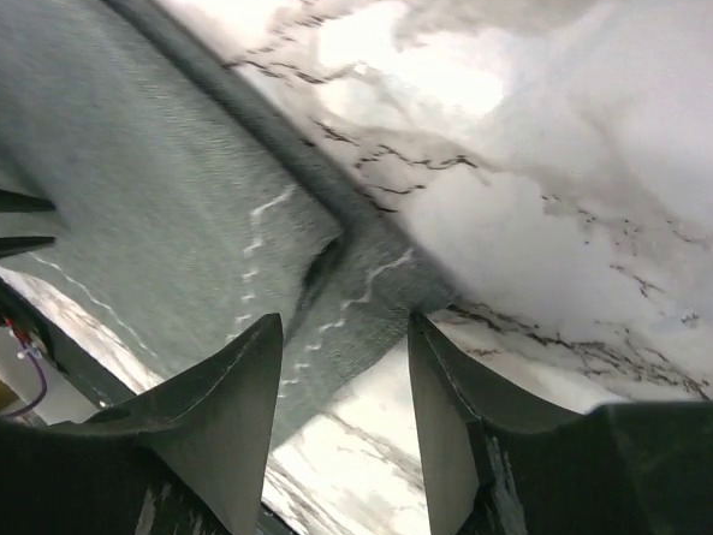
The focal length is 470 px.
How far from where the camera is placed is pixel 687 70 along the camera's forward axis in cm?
8.3

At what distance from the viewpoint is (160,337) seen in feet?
0.957

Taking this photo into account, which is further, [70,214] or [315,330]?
[70,214]

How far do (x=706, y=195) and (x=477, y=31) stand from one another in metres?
0.057

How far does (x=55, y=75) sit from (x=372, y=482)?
243mm

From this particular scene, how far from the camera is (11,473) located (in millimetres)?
41

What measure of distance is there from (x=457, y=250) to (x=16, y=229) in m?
0.325

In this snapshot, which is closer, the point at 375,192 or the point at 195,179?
the point at 375,192

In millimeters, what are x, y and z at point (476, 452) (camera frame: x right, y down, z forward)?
(16, 24, 61)

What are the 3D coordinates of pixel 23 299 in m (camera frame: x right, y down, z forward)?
(-0.358, 0.035, 0.508)

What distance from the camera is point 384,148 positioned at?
13.0 centimetres

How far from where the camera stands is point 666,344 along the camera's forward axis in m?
0.113

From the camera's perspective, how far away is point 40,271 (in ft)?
1.155

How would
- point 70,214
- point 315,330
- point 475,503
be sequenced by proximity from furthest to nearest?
point 70,214, point 315,330, point 475,503

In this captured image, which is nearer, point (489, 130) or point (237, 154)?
point (489, 130)

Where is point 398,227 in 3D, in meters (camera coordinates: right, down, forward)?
(0.013, -0.012, 0.143)

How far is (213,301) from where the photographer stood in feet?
0.749

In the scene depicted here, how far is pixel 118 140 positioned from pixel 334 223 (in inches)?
4.43

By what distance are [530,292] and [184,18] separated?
0.134 m

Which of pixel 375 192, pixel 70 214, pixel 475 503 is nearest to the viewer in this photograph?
pixel 475 503

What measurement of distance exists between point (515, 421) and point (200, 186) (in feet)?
0.495

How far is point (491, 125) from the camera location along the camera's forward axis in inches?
4.31

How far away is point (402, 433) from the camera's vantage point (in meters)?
0.204
